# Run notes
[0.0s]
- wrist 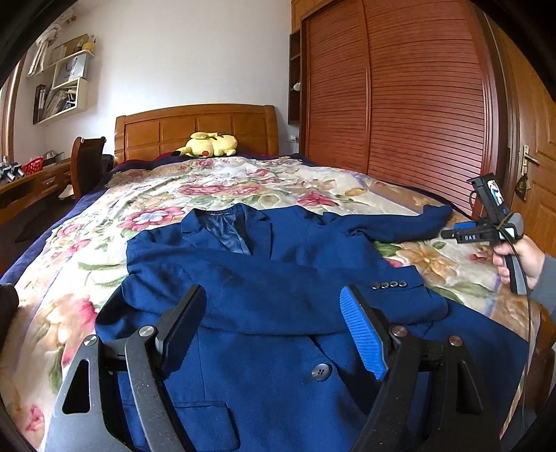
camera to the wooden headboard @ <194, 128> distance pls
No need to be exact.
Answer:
The camera is 60 in from the wooden headboard @ <194, 128>.
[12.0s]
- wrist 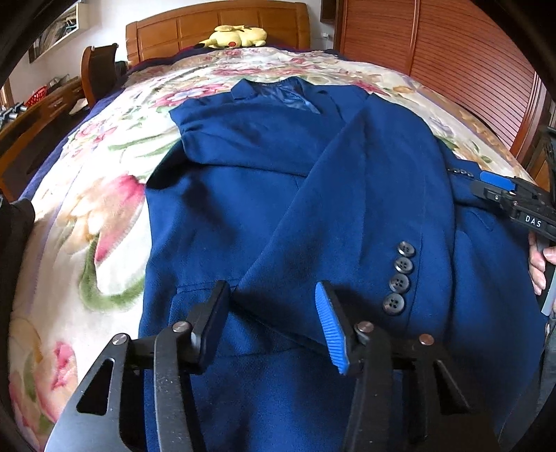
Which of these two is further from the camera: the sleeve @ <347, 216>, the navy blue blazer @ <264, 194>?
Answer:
The navy blue blazer is more distant.
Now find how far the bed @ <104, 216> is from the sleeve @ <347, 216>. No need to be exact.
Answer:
About 9 in.
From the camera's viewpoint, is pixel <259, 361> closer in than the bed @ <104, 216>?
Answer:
yes
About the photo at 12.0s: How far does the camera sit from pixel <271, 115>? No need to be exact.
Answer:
I'd say 10 in.
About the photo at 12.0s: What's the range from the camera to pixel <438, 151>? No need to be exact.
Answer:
Roughly 8 in from the viewpoint.
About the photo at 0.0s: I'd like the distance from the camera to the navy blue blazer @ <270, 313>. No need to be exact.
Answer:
It's roughly 9 in from the lens.
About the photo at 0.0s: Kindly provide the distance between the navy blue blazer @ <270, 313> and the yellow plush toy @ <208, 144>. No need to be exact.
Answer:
The distance is about 58 in.
